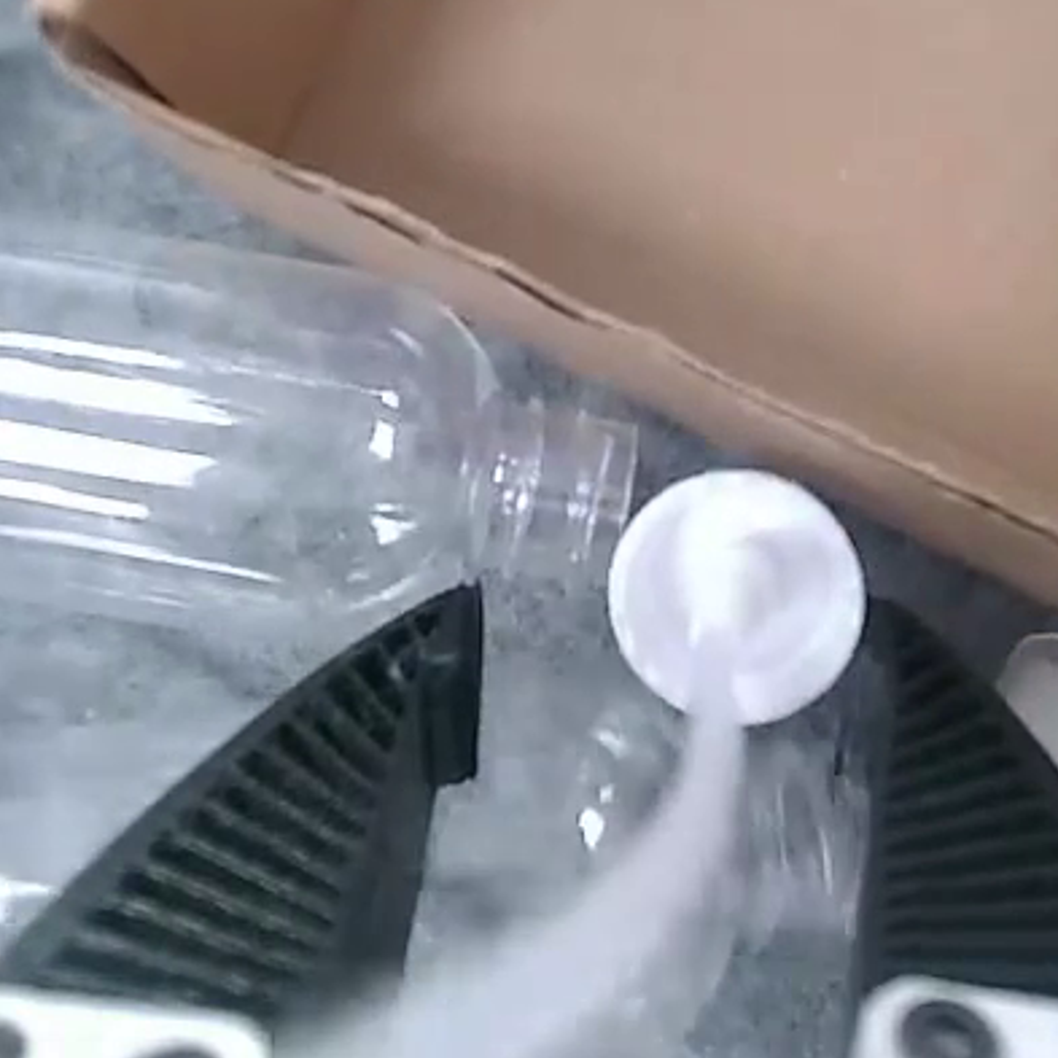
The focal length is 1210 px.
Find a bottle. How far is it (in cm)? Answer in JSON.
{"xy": [119, 426], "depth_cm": 15.8}
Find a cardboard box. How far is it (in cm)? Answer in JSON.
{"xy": [962, 149], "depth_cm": 16.1}
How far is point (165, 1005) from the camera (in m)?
0.080
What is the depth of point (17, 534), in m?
0.158
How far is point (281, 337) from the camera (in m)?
0.159
